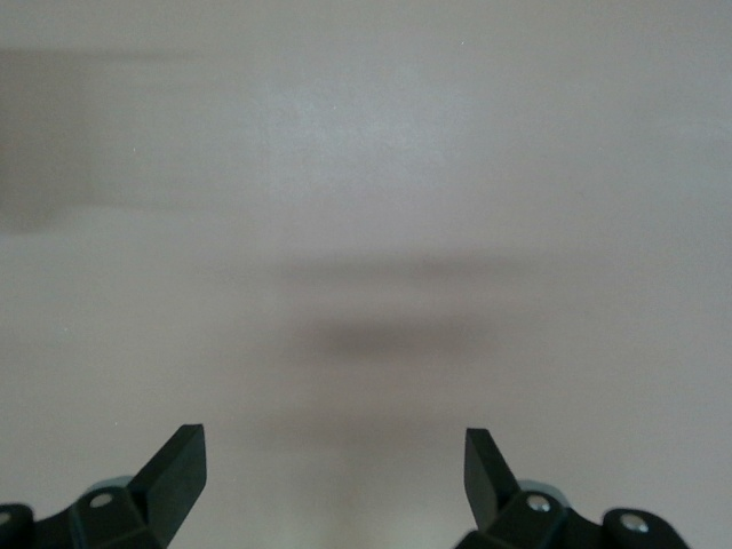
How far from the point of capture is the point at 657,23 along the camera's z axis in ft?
1.590

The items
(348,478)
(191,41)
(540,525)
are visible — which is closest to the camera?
(540,525)

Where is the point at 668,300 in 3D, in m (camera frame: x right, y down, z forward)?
(0.371, 0.030, 0.544)

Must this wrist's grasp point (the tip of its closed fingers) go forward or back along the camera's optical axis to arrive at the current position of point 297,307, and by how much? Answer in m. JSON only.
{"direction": "forward", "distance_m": 0.386}

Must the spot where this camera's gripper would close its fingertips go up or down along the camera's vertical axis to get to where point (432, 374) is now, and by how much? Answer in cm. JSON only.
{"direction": "down", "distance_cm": 6.6}

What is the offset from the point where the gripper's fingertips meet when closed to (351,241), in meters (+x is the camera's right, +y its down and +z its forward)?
(-0.010, -0.101, 0.371)

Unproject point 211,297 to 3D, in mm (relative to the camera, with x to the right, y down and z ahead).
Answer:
(-196, 27, 549)

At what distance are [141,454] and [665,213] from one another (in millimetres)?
734

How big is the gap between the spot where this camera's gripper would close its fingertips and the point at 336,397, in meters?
0.421

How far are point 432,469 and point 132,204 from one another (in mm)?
510

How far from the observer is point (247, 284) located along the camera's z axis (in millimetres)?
545

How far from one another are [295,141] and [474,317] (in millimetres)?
302

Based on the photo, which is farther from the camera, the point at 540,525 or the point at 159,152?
the point at 159,152

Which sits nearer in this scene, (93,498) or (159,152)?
(93,498)

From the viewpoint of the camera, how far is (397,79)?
19.64 inches

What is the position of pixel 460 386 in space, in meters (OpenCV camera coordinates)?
(0.117, 0.141, 0.567)

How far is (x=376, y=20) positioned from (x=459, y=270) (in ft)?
0.983

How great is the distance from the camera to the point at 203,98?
1.654 feet

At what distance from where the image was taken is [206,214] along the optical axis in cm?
52.9

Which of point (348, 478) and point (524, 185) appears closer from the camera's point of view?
point (524, 185)

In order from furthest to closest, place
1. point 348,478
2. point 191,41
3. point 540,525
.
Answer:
point 348,478 > point 191,41 > point 540,525

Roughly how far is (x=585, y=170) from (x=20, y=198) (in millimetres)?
674

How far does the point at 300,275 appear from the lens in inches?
21.36

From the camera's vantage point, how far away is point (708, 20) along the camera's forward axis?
0.484m

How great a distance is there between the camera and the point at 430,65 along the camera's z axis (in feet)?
1.626

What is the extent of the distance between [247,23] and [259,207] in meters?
0.203

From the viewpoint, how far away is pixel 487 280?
0.542 metres
